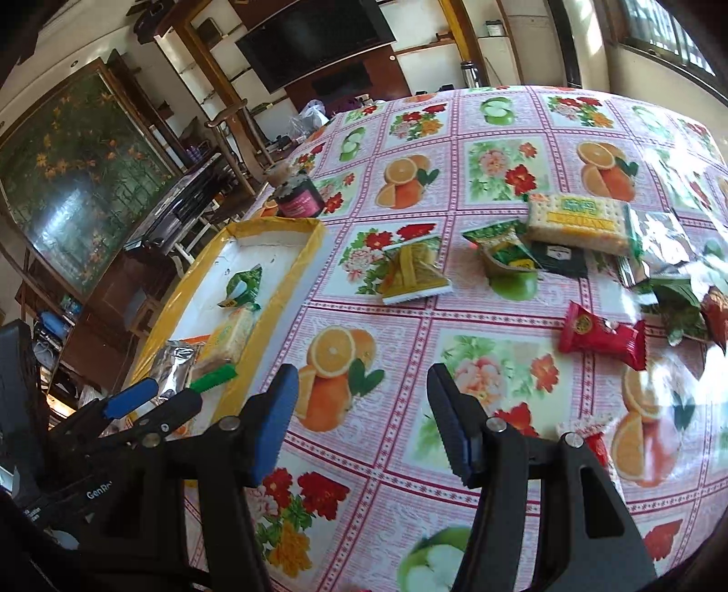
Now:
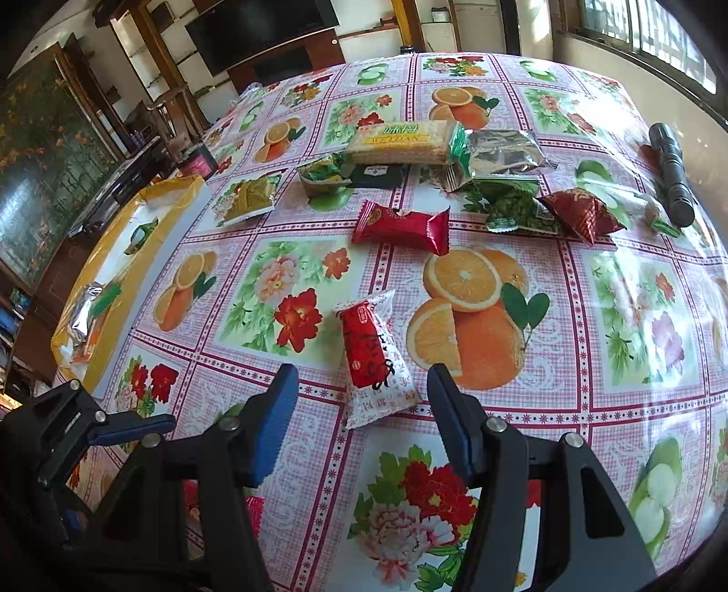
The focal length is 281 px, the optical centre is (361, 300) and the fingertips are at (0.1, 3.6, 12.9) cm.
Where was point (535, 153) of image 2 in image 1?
[685, 246]
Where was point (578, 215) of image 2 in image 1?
[722, 326]
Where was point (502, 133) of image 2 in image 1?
[656, 217]
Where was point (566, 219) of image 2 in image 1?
[714, 330]
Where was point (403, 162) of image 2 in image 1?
[585, 247]
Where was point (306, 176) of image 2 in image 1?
[494, 256]
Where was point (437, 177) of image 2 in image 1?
[611, 265]
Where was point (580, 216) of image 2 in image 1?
[723, 328]
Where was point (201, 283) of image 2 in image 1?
[359, 374]
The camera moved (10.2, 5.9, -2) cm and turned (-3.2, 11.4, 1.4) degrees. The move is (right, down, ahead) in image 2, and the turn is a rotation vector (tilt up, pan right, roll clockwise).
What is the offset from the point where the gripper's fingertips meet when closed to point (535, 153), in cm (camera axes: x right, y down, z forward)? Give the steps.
Match in image 1: (685, 246)
Lens distortion: too large to triangulate
Estimated depth ≈ 17.0 cm
Right of the camera ≈ 14.0 cm
Down from the camera ≈ -11.8 cm
Offset = (right, down, depth) − fingertips = (14.0, -11.8, 17.0) − (0.1, 3.6, 12.9) = (13.9, -15.4, 4.1) cm
Between the fingers? no
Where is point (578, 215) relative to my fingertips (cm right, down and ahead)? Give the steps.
Match in image 1: (722, 326)
Lens distortion: too large to triangulate
Estimated depth ≈ 12.7 cm
Right of the camera ≈ 13.3 cm
Down from the camera ≈ -5.2 cm
Offset = (right, down, depth) − fingertips = (13.3, -5.2, 12.7) − (0.1, 3.6, 12.9) = (13.2, -8.8, -0.2) cm
Between the fingers? no
